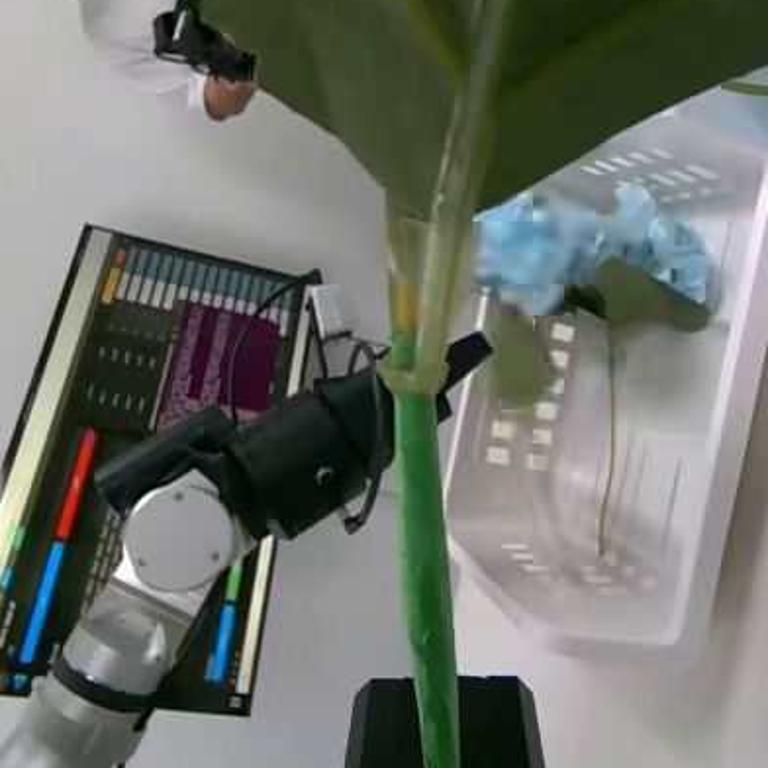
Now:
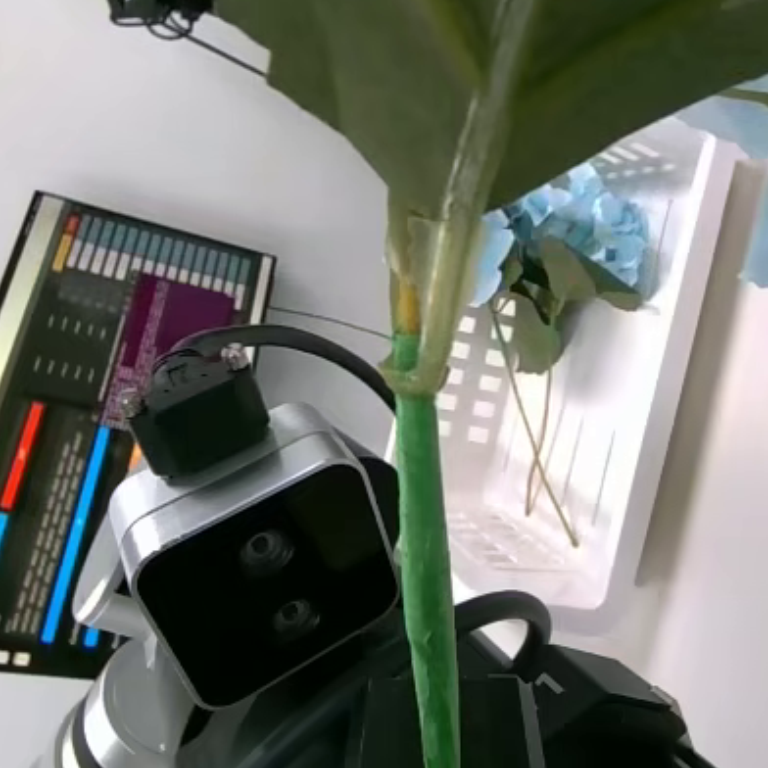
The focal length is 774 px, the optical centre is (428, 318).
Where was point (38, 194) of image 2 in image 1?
[87, 228]
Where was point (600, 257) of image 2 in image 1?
[665, 277]
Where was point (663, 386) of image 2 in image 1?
[734, 412]
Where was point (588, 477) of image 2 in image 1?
[655, 505]
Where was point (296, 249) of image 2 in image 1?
[344, 276]
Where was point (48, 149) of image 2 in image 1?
[96, 184]
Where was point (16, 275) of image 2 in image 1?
[68, 307]
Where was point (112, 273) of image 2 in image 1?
[160, 303]
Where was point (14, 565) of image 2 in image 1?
[71, 594]
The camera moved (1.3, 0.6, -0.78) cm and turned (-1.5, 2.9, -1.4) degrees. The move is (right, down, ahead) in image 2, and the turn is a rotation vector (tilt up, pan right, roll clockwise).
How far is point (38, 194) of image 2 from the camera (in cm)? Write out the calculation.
In image 1: (87, 228)
Lens distortion: small
With the camera's turn undone = (87, 228) rotated by (1.5, -2.9, 1.4) degrees = (40, 196)
Parallax in x = 40 - 38 = 2 px, too small to triangulate
Depth ≈ 187.7 cm
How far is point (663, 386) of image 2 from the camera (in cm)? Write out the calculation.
In image 1: (734, 412)
Lens distortion: small
With the camera's turn undone = (734, 412) rotated by (1.5, -2.9, 1.4) degrees = (687, 397)
Parallax in x = 687 - 663 = 24 px
Pixels from centre = 687 - 428 = 259 px
Depth = (focal length × move right - pixels from centre × move ahead) / parallax = (774 × 1.3 - 259 × (-0.78)) / 24 = (1006.2 - (-202.02)) / 24 = 1208.22 / 24 = 50.3 cm
